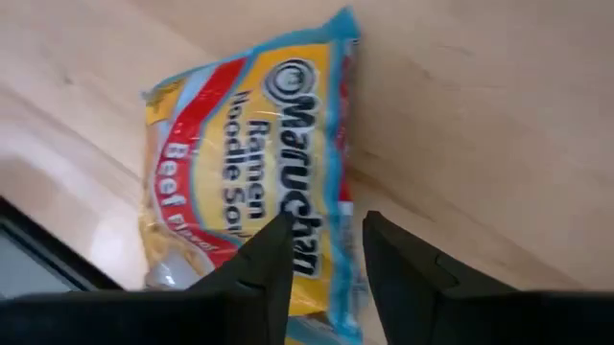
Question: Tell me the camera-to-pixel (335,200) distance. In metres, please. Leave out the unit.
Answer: 0.118

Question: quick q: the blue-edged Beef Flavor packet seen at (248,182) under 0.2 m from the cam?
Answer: yep

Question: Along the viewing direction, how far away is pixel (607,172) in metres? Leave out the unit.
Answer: 0.135

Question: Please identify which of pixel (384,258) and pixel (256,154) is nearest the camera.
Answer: pixel (384,258)

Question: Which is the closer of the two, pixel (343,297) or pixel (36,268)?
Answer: pixel (343,297)

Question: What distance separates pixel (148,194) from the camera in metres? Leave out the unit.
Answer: 0.129

